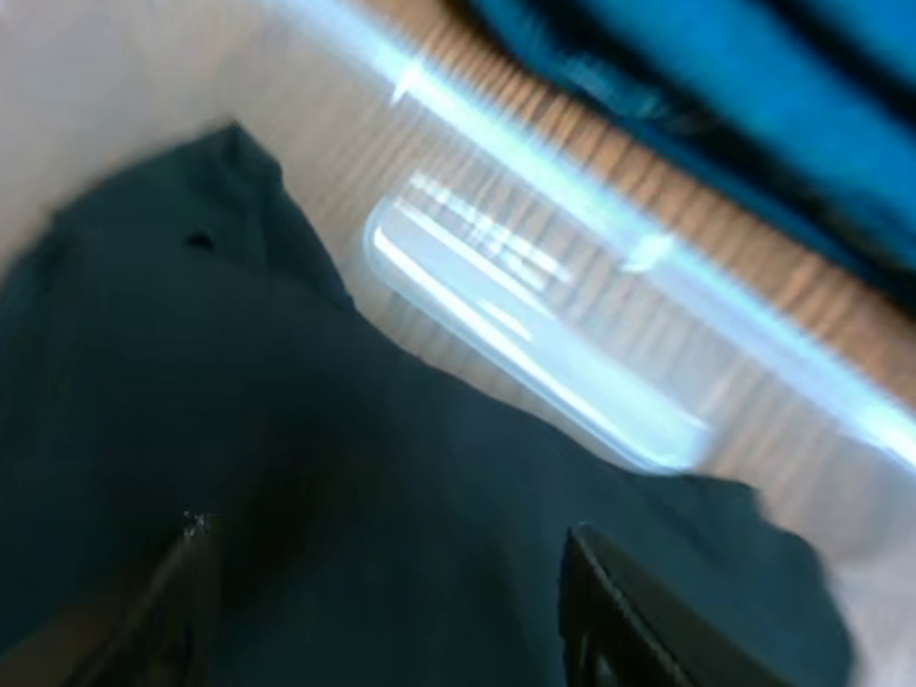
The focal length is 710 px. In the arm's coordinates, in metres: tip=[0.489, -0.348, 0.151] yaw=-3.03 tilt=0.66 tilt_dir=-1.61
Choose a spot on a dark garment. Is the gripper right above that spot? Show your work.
Dark garment: pixel (182, 386)
Going straight down, the gripper lands at: (355, 517)
Error right in the image: about -0.034 m
Error up in the image: about 0.025 m
Image right, in the arm's axes = (cos(yaw), sin(yaw)) = (cos(-3.03), sin(-3.03)) = (-0.994, -0.111)
Image up, in the arm's axes = (-sin(yaw), cos(yaw)) = (0.111, -0.994)
Move = error right * image right + error up * image up = -0.034 * (-0.994, -0.111) + 0.025 * (0.111, -0.994) = (0.037, -0.021) m
Goal = tip + move = (0.489, -0.348) + (0.037, -0.021) = (0.526, -0.369) m
Distance to move = sqrt(0.037^2 + (-0.021)^2) = 0.043 m
Lined up (within 0.02 m)? 0.043 >= 0.02, so no
